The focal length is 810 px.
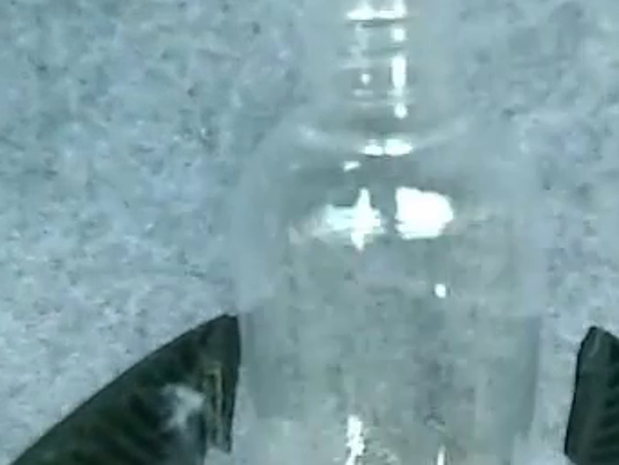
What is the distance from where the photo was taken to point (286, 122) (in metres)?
0.121

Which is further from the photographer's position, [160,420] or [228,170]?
[228,170]

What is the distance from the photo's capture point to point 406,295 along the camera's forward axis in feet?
0.407

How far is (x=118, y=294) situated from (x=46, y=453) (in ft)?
0.146

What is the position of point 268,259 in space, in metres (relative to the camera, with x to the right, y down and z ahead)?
(-0.006, 0.004, 0.125)

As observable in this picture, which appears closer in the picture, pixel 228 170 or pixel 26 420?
pixel 228 170

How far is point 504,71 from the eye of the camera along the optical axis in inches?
4.58

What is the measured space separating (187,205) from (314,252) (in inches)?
0.87

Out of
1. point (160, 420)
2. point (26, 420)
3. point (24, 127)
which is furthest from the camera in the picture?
point (26, 420)

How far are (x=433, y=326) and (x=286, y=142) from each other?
0.036m

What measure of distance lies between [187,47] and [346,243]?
3.7 cm

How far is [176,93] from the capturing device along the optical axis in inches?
4.73

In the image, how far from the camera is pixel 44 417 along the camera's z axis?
146 mm

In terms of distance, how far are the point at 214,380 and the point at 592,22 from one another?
0.072 metres

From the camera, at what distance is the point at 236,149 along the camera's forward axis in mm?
124

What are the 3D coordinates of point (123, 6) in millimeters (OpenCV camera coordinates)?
(-26, -32, 115)

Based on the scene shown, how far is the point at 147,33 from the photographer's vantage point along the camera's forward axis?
117mm

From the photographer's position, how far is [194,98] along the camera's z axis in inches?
4.74

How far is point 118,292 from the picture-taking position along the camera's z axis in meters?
0.135

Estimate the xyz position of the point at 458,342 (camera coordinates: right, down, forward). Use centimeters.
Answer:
(2.3, 1.7, 12.7)

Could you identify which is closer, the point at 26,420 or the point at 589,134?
the point at 589,134

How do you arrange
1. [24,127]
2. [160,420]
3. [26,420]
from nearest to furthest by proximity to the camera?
1. [160,420]
2. [24,127]
3. [26,420]

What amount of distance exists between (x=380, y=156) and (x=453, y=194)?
0.040ft
